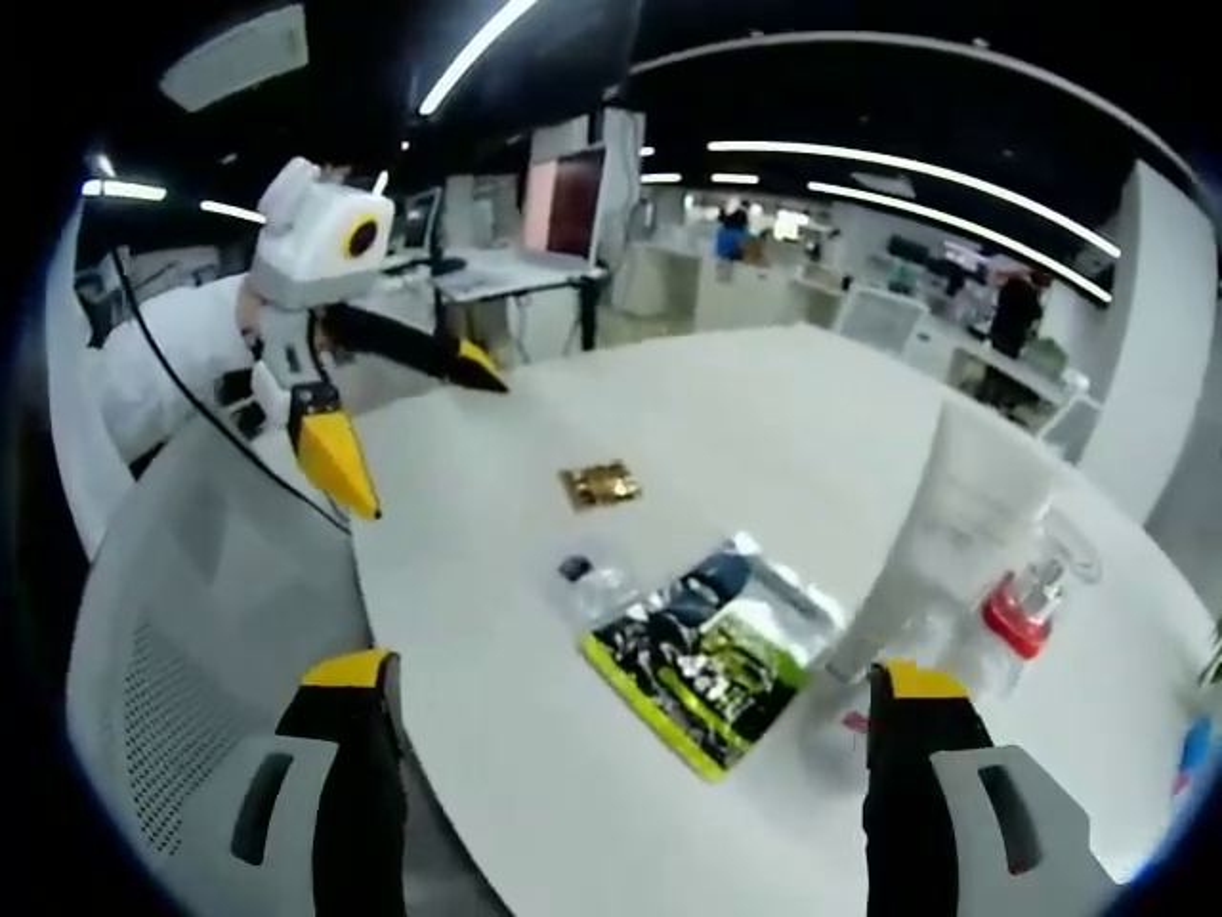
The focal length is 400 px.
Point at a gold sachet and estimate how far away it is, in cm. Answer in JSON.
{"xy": [600, 484], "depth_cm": 37.1}
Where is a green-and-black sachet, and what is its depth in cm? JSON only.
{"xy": [716, 644], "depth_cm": 23.7}
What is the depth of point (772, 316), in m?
2.405
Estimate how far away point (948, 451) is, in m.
0.120
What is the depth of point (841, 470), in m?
0.421
